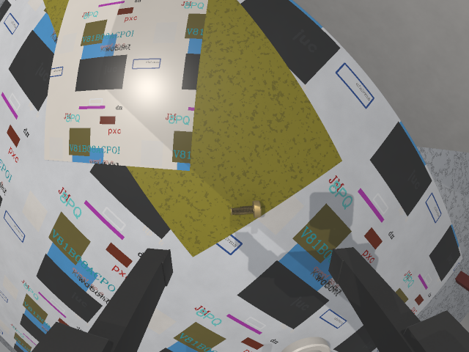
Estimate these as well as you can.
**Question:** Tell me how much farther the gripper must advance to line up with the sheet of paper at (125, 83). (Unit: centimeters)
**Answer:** 13.2 centimeters more.

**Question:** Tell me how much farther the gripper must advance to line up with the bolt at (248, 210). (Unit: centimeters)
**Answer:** 12.3 centimeters more.

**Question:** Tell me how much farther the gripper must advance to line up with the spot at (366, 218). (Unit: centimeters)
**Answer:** 14.5 centimeters more.

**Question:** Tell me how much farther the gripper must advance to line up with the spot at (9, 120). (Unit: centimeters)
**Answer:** 12.0 centimeters more.

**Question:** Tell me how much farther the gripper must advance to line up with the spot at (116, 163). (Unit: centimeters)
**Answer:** 13.0 centimeters more.

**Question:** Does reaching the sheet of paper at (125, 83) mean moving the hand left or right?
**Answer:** Left, I think.

